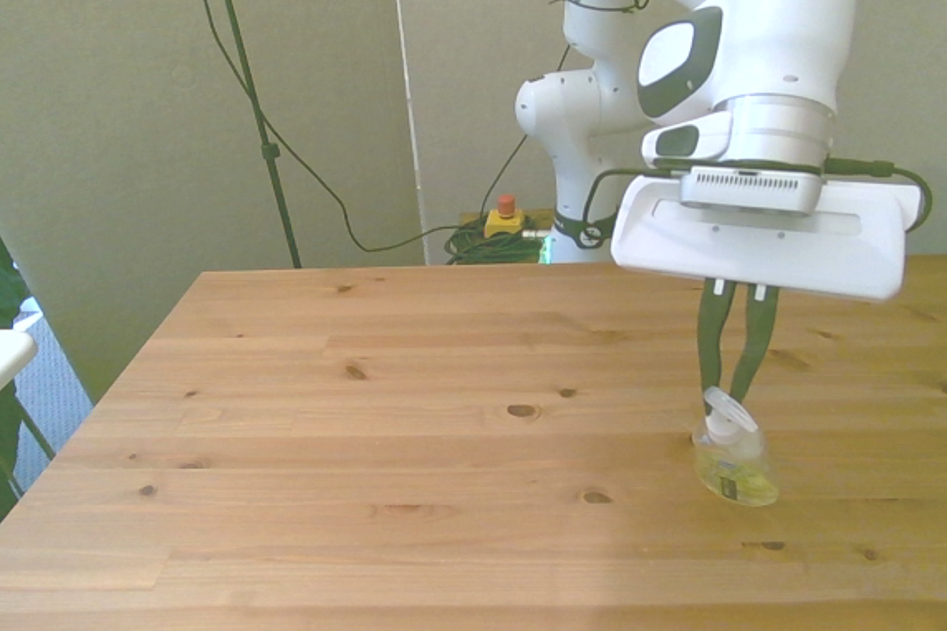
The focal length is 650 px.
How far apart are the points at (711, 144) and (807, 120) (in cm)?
6.2
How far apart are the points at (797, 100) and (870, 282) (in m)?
0.13
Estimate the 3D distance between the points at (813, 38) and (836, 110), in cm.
5.1
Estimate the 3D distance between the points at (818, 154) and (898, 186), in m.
0.06
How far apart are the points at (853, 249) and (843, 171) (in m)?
0.06
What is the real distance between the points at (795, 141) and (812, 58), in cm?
5.8
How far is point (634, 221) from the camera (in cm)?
50.3
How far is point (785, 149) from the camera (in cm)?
43.7
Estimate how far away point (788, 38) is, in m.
0.44
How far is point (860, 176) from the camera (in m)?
0.45
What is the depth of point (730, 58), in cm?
47.1
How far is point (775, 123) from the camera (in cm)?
43.8
